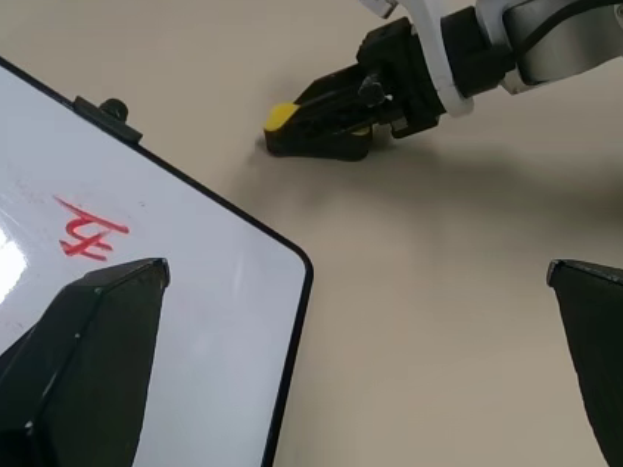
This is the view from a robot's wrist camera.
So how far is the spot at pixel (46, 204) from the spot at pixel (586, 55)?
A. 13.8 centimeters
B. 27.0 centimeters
B
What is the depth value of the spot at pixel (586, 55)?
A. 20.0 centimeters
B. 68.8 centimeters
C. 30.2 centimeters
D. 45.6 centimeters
C
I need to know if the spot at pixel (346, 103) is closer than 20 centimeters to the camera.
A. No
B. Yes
A
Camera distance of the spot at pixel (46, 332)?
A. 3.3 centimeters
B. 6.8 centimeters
B
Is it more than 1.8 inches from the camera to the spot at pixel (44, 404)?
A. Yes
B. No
A
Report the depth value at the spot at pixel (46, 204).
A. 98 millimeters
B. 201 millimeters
B
